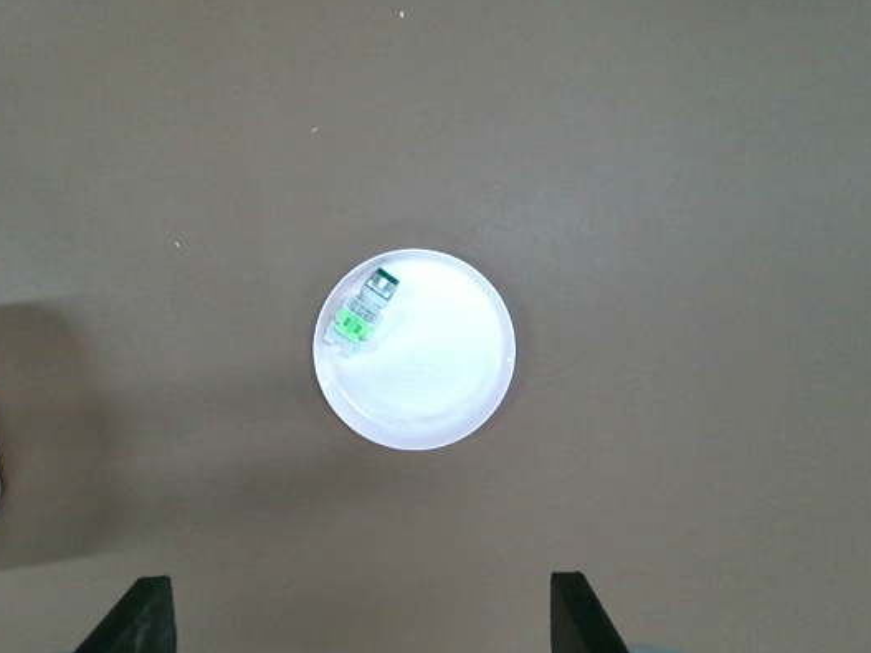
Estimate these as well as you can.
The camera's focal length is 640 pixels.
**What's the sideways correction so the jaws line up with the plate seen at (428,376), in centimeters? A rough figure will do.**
4 to the right

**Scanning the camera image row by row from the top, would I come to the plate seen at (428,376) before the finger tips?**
yes

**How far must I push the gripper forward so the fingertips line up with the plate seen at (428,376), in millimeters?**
437

